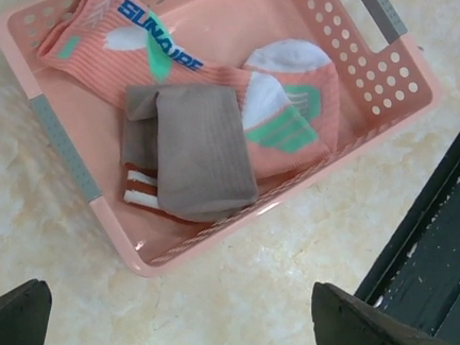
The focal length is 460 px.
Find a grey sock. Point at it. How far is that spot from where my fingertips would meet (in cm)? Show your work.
Where the fingertips would meet: at (174, 280), depth: about 14.9 cm
Grey sock: at (184, 135), depth: about 35.8 cm
Ahead = object depth - fingertip depth = 35.8 - 14.9 = 20.9 cm
Right of the fingertips: about 0.8 cm
Down from the fingertips: about -8.6 cm
Distance = sqrt(ahead^2 + right^2 + down^2) = sqrt(20.9^2 + 0.8^2 + (-8.6)^2) = 22.6 cm
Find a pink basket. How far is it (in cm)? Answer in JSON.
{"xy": [227, 7], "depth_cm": 42.2}
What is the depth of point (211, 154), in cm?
36.8
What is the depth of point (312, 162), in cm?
38.6
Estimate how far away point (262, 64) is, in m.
0.40
